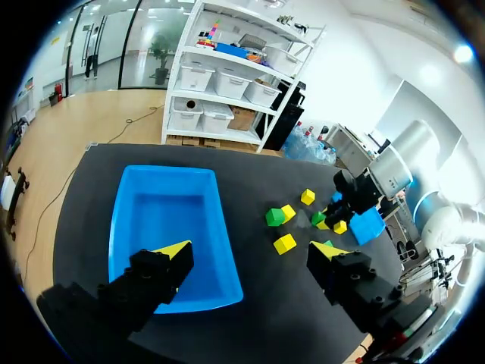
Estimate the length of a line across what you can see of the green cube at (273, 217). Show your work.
Physical size ≈ 4.2 cm
Edges: (265, 217), (284, 217)
Apparent size = 284 - 265 = 19 px
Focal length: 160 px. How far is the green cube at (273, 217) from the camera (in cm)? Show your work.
Depth = focal length · physical size / apparent size = 160 · 4.2 / 19 = 35.4 cm
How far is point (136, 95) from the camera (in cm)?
171.1
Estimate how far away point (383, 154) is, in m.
0.256
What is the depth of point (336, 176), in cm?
32.7
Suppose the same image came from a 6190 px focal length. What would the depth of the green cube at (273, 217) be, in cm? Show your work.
Depth = focal length · physical size / apparent size = 6190 · 4.2 / 19 = 1368.3 cm
